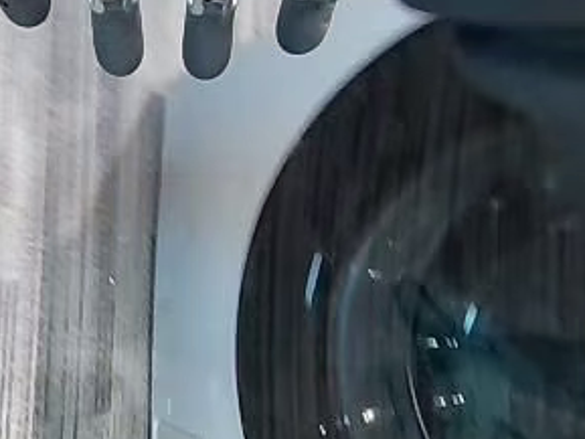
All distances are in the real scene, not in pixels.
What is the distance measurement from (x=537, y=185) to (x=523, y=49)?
1.100ft

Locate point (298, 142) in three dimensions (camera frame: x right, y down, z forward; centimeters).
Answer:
(0.4, -6.4, 52.6)

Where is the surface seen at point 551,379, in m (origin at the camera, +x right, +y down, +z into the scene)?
(0.162, 0.101, 0.441)

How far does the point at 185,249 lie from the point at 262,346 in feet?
0.51

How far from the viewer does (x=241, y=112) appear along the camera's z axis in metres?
0.61

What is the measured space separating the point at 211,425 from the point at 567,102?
531mm

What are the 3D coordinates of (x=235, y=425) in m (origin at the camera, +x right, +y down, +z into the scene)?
(-0.052, 0.183, 0.568)

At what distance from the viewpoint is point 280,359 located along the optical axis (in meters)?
0.53

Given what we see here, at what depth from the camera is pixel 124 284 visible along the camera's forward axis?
0.64 meters

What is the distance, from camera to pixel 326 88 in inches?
20.30

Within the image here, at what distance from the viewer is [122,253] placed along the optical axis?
0.64m

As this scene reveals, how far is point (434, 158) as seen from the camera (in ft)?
1.48

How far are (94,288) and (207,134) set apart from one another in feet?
0.65

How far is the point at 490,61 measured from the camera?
0.13 m

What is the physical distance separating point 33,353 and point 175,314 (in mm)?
149

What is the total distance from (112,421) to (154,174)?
26.0 centimetres

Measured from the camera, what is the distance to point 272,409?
1.751 feet

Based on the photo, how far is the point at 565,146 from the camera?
0.15 m
